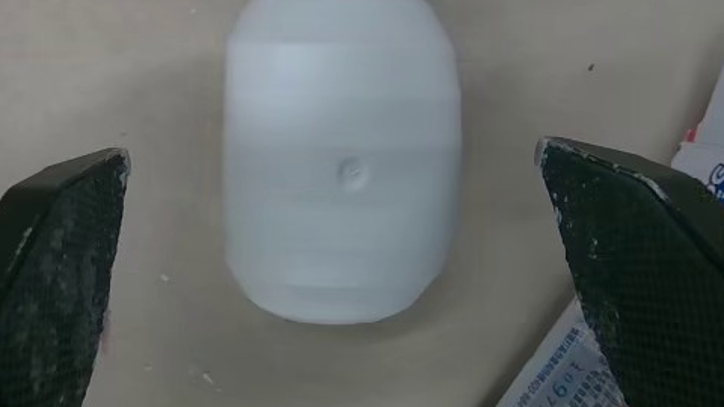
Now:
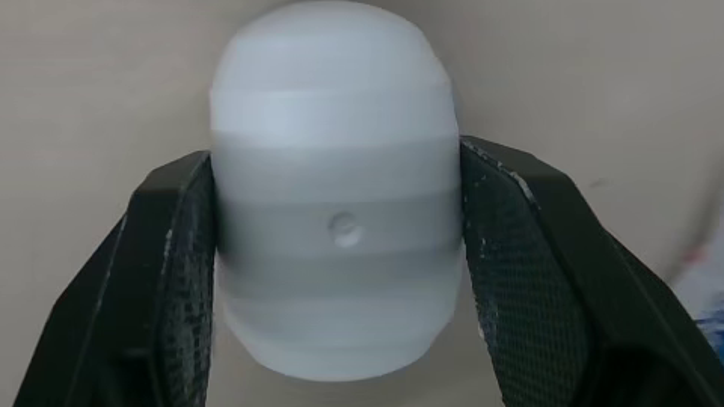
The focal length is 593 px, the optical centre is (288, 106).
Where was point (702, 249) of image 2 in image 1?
[700, 125]
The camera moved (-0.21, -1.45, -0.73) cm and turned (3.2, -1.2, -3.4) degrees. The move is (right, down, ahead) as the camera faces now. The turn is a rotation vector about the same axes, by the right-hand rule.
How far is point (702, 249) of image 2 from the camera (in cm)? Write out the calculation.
Same point in image 1: (700, 125)
Lens distortion: small
Corrected for the turn = (700, 125) rotated by (-3.2, 1.2, 3.4) degrees = (718, 184)
Shift in y = 184 - 249 = -65 px
Pixels from centre = 184 - 106 = 78 px
Depth = (focal length * move down - pixels from centre * move ahead) / shift = (593 * (-1.45) - 78 * (-0.73)) / (-65) = (-859.85 - (-56.94)) / (-65) = -802.91 / (-65) = 12.4 cm
